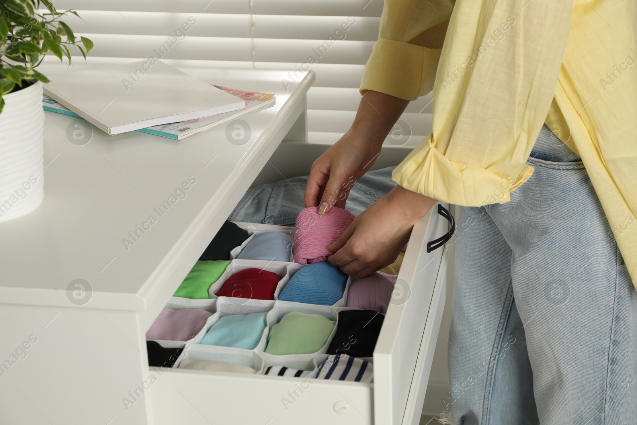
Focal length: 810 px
The folded clothing located at x=293, y=198 is at a depth of 49 in.
The drawer organizer located at x=254, y=306 lies at a distance from the folded clothing located at x=293, y=198 of about 14 in.
The depth of the drawer organizer located at x=254, y=306 is 36 in.
The image puts the spot at x=126, y=288 at a depth of 29 in.
